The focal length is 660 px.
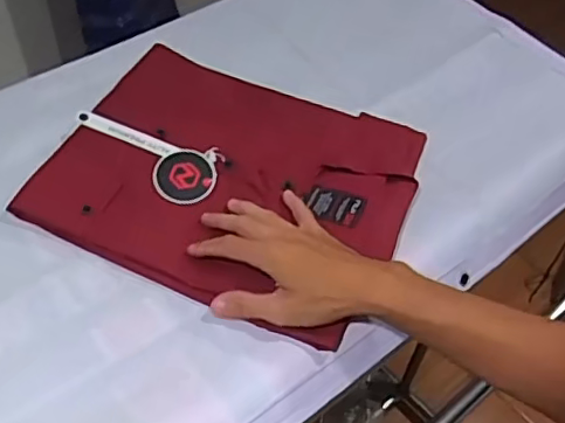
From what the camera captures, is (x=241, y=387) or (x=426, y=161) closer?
(x=241, y=387)

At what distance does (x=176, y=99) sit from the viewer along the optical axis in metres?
0.705

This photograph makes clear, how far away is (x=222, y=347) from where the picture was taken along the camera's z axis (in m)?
0.552

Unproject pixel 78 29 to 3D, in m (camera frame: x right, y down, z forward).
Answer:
(-0.498, -0.446, 1.640)

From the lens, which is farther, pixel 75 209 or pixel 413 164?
pixel 413 164

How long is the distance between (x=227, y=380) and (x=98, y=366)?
0.106 m

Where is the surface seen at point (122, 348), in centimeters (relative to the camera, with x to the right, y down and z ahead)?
(-13.3, 11.4, 55.4)

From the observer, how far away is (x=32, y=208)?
61.8 cm

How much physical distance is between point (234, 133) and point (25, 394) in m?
0.310

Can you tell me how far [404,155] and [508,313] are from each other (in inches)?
8.98

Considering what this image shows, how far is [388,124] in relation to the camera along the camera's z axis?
0.712 metres

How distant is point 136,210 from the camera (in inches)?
24.70

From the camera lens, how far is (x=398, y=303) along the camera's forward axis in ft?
1.699

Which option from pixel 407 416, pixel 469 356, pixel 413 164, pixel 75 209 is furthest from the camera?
pixel 407 416

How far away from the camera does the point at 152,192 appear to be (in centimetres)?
63.8

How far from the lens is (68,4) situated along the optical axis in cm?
162.0

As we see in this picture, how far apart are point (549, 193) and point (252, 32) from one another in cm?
41.1

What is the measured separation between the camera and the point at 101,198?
2.063ft

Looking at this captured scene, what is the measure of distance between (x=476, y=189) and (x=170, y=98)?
333 millimetres

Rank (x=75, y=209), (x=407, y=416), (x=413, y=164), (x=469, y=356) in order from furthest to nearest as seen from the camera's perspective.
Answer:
1. (x=407, y=416)
2. (x=413, y=164)
3. (x=75, y=209)
4. (x=469, y=356)

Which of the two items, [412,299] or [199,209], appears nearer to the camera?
[412,299]

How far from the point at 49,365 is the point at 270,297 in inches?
7.37

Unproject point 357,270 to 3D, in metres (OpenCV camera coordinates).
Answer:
(0.060, 0.047, 0.531)
